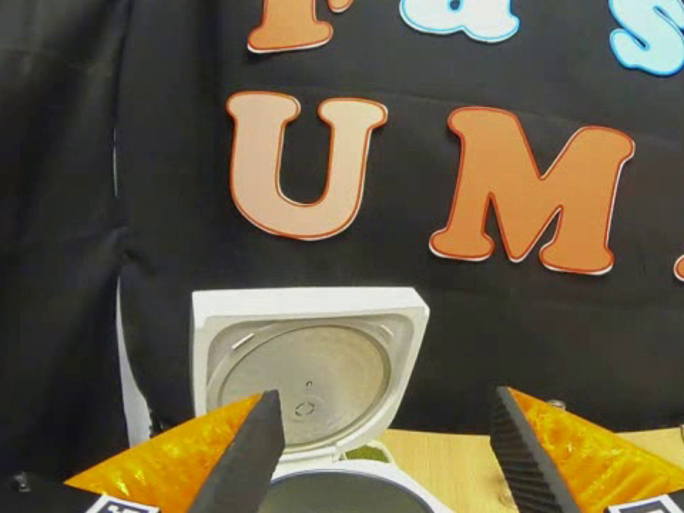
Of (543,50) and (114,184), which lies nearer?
(543,50)

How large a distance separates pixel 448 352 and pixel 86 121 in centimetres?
89.8

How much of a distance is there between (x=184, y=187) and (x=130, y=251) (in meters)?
0.215

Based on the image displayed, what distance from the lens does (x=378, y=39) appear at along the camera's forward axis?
75.6cm

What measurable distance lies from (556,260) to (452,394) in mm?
369

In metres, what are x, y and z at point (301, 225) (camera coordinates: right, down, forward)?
(-0.078, -0.065, 0.865)

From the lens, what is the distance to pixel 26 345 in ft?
2.256

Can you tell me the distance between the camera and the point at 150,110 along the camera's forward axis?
86.9cm

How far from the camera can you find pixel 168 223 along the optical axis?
36.74 inches

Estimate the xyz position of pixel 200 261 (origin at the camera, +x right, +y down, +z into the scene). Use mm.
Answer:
(-306, 17, 950)

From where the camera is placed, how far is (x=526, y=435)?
0.380ft

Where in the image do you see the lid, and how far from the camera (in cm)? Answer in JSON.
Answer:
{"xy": [305, 365], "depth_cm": 42.2}

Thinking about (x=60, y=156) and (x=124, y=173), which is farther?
(x=124, y=173)

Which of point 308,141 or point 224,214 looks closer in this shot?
point 308,141

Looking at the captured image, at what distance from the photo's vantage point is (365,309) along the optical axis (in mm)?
412

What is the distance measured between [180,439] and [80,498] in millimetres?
44

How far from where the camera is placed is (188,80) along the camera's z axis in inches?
33.66

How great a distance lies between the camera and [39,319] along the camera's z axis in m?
0.724
